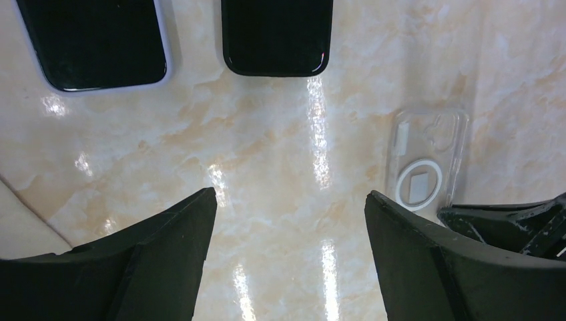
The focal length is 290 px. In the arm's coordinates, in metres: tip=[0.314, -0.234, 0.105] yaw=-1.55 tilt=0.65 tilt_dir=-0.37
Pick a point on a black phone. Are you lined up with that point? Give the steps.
Black phone: pixel (276, 33)
Going straight down, the gripper lands at: (256, 155)
Error right in the image ≈ 0.013 m
Error up in the image ≈ 0.089 m
Image right, in the arm's axes = (cos(yaw), sin(yaw)) = (cos(-1.55), sin(-1.55)) = (0.021, -1.000)
Image up, in the arm's axes = (-sin(yaw), cos(yaw)) = (1.000, 0.021)
Move = error right × image right + error up × image up = 0.013 × (0.021, -1.000) + 0.089 × (1.000, 0.021) = (0.089, -0.011) m
New position = tip + move = (0.314, -0.234) + (0.089, -0.011) = (0.403, -0.245) m
Distance to move = √(0.089² + (-0.011)²) = 0.090 m
Lined up (within 0.02 m)? 0.090 ≥ 0.02, so no
